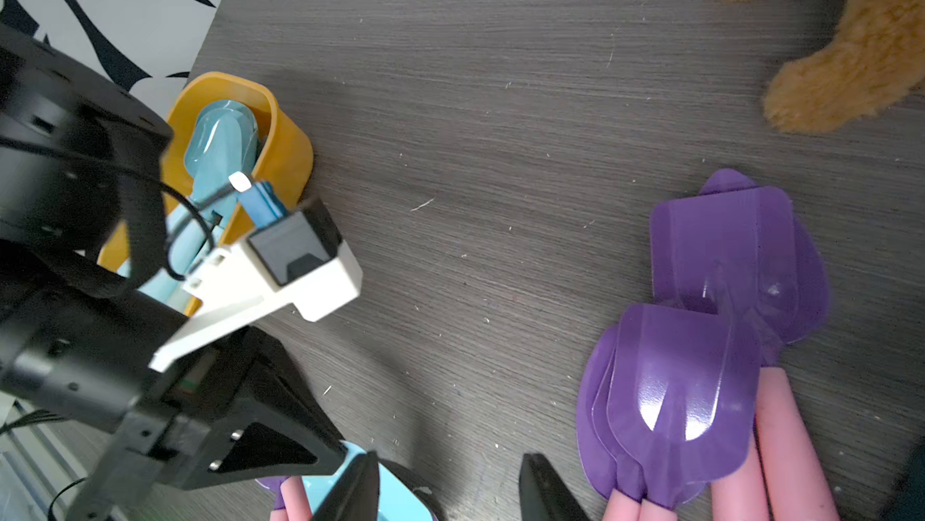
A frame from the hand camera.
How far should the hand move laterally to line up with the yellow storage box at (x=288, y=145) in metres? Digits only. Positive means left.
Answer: 0.157
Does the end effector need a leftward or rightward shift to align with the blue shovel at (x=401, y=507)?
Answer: left
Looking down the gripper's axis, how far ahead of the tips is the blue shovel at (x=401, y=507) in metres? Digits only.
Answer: 0.089
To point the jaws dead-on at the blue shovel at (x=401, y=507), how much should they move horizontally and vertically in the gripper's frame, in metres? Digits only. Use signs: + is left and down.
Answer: (0.039, 0.164)
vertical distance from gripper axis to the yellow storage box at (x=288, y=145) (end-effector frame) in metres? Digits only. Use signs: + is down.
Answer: -0.041
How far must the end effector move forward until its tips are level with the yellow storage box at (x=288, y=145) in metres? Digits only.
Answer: 0.273
